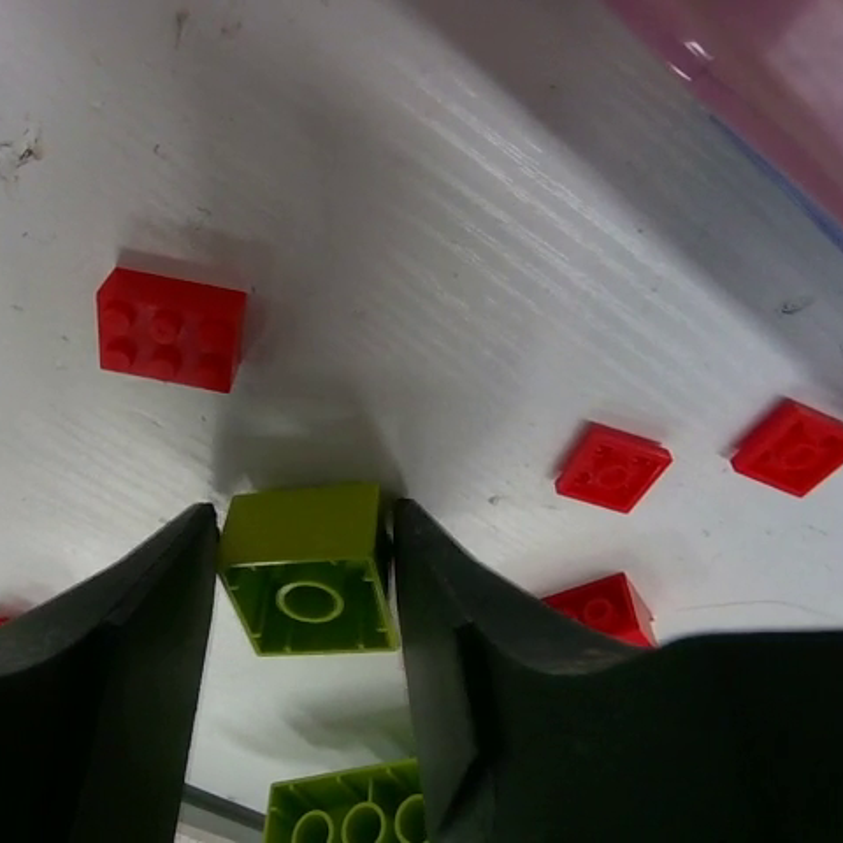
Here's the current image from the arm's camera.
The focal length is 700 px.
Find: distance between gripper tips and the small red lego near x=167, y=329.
5.2cm
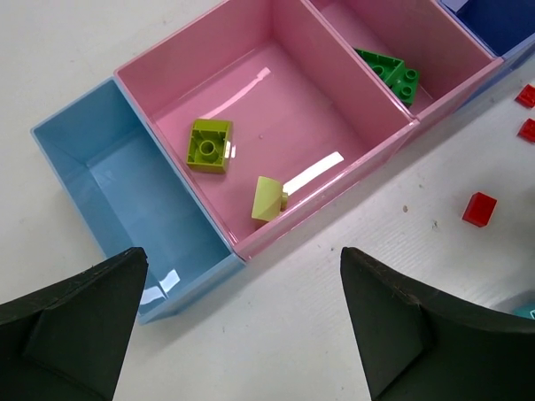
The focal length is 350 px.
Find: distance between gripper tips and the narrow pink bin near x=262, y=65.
23.7cm
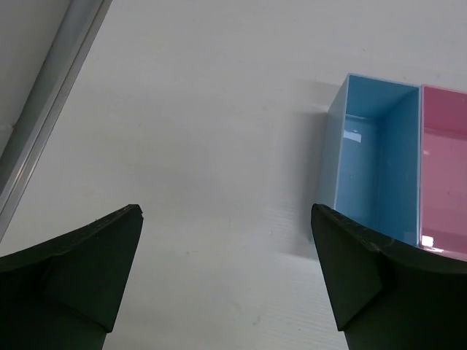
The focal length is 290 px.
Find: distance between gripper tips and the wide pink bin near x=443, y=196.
29.3cm
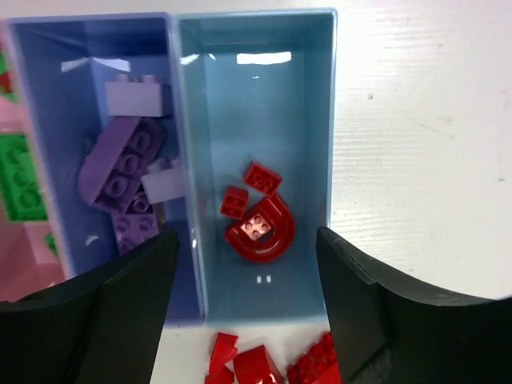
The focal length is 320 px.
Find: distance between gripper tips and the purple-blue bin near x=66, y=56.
14.6cm
